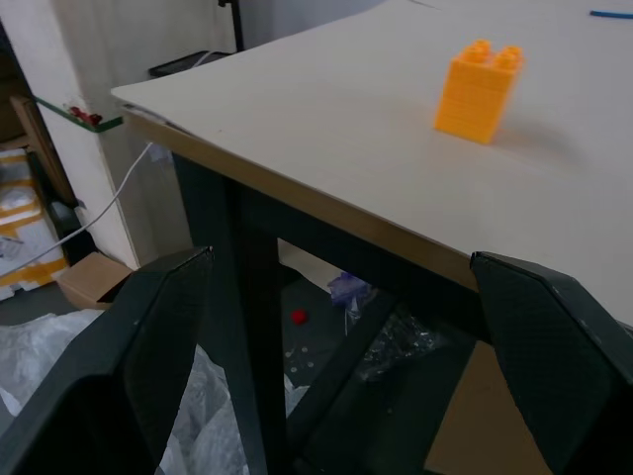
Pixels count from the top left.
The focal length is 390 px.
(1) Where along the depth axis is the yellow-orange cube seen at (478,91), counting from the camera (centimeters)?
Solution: ~20.8 cm
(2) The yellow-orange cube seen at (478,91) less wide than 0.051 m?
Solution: Yes
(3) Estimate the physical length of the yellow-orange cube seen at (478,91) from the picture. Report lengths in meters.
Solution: ~0.052 m
